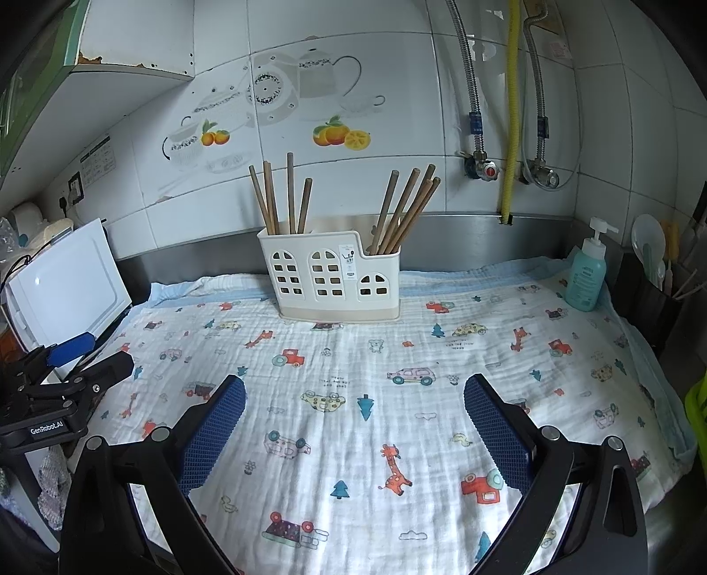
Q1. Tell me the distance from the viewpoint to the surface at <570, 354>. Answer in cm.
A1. 28.0

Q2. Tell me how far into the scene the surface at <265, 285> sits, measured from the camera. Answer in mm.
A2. 510

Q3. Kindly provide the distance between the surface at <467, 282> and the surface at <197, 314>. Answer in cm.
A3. 51.2

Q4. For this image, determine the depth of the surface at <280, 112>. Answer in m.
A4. 0.385

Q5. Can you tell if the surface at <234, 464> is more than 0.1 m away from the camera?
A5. yes

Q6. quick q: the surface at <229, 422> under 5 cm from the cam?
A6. no

